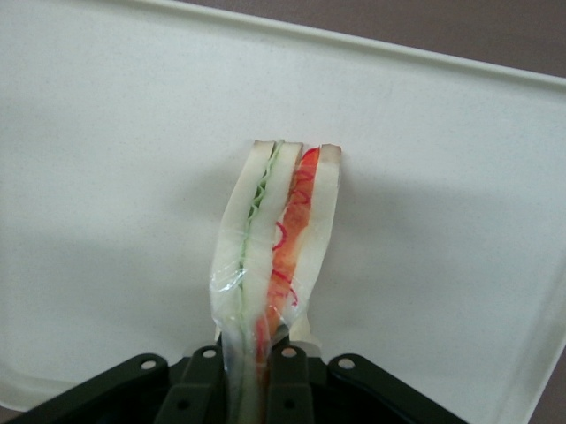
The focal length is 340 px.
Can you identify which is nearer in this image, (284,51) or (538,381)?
(284,51)

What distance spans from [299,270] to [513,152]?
150 mm

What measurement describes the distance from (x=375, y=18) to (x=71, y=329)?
0.874ft

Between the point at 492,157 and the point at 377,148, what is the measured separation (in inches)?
2.60

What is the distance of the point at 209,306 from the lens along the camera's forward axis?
22.3 cm

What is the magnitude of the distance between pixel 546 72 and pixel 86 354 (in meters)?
0.330

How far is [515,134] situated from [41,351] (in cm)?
33.0

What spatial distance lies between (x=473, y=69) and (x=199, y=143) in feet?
0.504

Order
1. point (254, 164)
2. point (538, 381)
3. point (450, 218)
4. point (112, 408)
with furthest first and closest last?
point (538, 381)
point (450, 218)
point (254, 164)
point (112, 408)

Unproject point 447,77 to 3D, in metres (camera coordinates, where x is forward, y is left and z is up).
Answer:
(0.183, -0.087, 0.075)

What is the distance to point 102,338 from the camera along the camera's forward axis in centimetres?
23.1

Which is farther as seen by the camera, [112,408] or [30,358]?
[30,358]

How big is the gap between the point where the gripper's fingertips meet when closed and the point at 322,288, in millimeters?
65

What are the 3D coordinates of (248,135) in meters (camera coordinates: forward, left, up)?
(0.192, 0.021, 0.045)

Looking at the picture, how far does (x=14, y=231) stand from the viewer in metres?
0.210

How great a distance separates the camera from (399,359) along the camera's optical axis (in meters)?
0.232

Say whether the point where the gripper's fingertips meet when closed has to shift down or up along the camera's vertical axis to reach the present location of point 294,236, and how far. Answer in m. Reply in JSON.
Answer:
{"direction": "up", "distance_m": 0.044}

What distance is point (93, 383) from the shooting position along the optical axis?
0.101 m

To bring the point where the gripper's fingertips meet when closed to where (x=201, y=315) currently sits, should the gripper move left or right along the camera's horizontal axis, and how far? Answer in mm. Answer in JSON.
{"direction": "left", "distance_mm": 43}

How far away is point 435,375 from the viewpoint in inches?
9.25

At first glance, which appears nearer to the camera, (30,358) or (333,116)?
(333,116)

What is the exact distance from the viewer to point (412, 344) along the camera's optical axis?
0.229m

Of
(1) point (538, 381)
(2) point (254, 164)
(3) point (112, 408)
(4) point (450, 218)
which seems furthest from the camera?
(1) point (538, 381)

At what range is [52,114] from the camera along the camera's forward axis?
0.624ft

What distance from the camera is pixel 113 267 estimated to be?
21.6cm

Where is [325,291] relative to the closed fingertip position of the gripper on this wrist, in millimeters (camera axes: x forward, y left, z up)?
(55, -38, 5)

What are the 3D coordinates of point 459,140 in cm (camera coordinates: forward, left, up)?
(19.1, -9.8, 4.3)
